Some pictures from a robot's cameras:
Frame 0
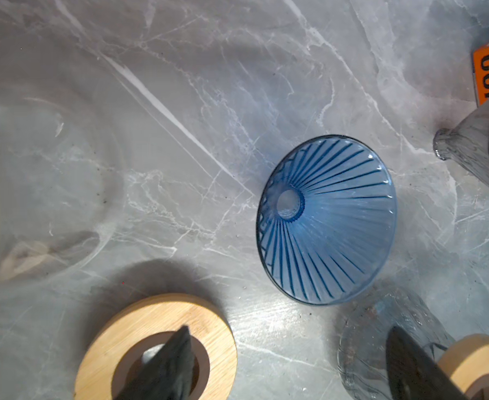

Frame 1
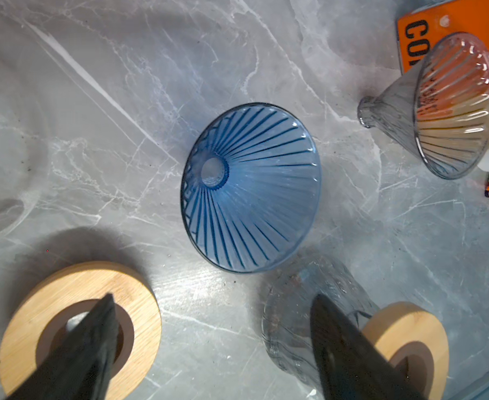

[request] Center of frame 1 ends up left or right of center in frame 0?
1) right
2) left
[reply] 1) right
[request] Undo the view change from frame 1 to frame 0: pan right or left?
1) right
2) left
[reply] 1) right
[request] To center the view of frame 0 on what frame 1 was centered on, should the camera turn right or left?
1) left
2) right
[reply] 2) right
